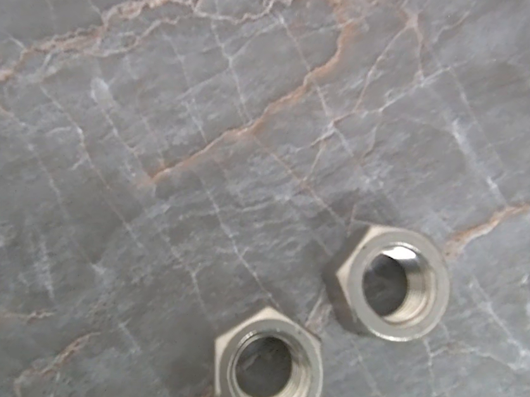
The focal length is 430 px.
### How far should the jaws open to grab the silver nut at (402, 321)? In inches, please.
A gripper closing on the silver nut at (402, 321) needs an opening of about 1.0 in.

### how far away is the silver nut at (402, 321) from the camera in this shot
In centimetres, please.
The camera sees the silver nut at (402, 321) at a depth of 9.5 cm.

